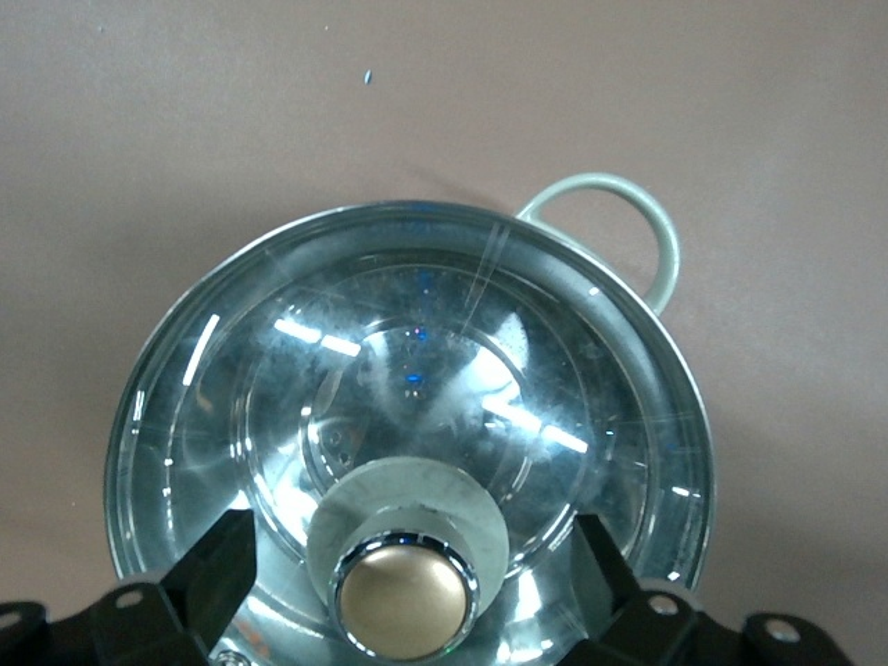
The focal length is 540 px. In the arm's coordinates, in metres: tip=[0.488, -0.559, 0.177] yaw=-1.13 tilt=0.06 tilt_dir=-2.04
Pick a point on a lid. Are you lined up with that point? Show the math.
Lid: pixel (368, 329)
Spot straight below the gripper: (414, 542)
Gap right in the picture ~ -0.024 m
Gap up in the picture ~ 0.053 m
Picture right, in the arm's axes = (cos(yaw), sin(yaw)) = (cos(-1.13), sin(-1.13)) = (0.427, -0.904)
Picture up, in the arm's axes = (-sin(yaw), cos(yaw)) = (0.904, 0.427)
Move = gap right * picture right + gap up * picture up = -0.024 * (0.427, -0.904) + 0.053 * (0.904, 0.427) = (0.038, 0.044) m
New position = tip + move = (0.488, -0.559) + (0.038, 0.044) = (0.526, -0.515) m
Distance to move = sqrt(0.038**2 + 0.044**2) = 0.058 m
Lined up (within 0.02 m)? 0.058 >= 0.02, so no
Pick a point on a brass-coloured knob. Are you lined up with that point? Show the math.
Brass-coloured knob: pixel (405, 602)
Spot straight below the gripper: (414, 542)
Gap right in the picture ~ -0.002 m
Gap up in the picture ~ -0.011 m
Picture right, in the arm's axes = (cos(yaw), sin(yaw)) = (cos(-1.13), sin(-1.13)) = (0.427, -0.904)
Picture up, in the arm's axes = (-sin(yaw), cos(yaw)) = (0.904, 0.427)
Move = gap right * picture right + gap up * picture up = -0.002 * (0.427, -0.904) + (-0.011) * (0.904, 0.427) = (-0.011, -0.003) m
New position = tip + move = (0.488, -0.559) + (-0.011, -0.003) = (0.477, -0.562) m
Distance to move = sqrt((-0.011)**2 + (-0.003)**2) = 0.011 m
Lined up (within 0.02 m)? 0.011 < 0.02, so yes
